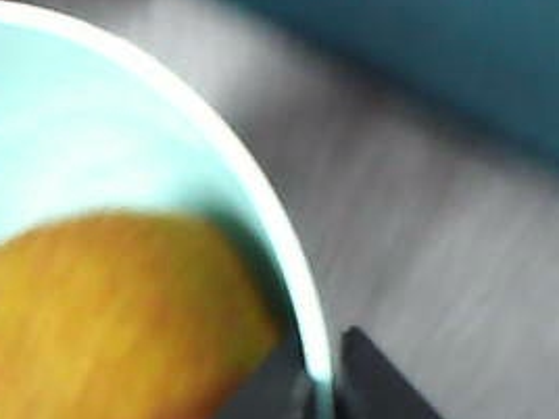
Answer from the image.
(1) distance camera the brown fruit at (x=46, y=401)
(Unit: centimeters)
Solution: Around 13.1 centimeters.
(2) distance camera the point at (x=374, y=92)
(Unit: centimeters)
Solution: Around 22.2 centimeters.
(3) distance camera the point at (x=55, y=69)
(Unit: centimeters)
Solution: Around 14.4 centimeters.
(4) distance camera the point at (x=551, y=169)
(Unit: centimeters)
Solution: Around 20.5 centimeters.
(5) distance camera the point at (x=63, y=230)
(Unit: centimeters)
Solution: Around 14.4 centimeters.
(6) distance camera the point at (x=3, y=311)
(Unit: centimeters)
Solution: Around 13.7 centimeters.
